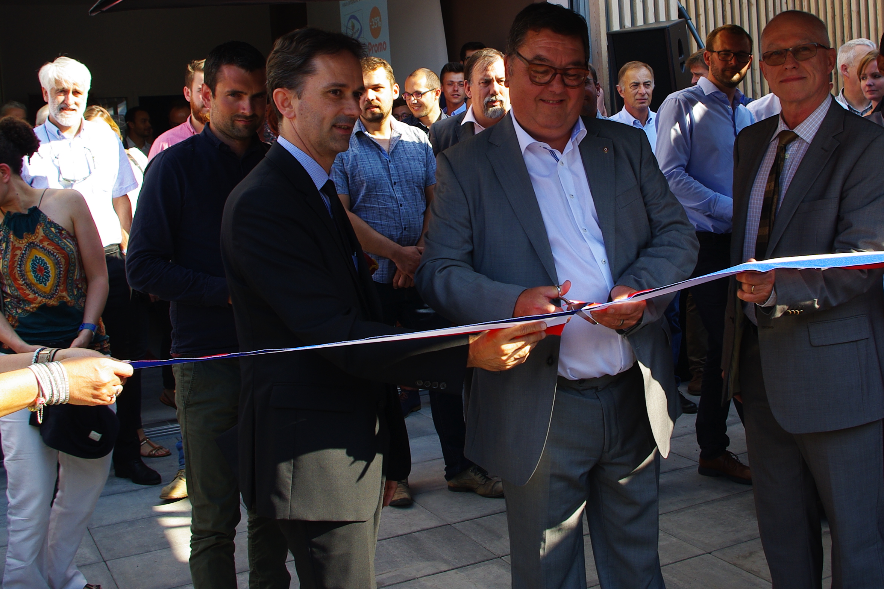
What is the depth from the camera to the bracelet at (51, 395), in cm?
150.0
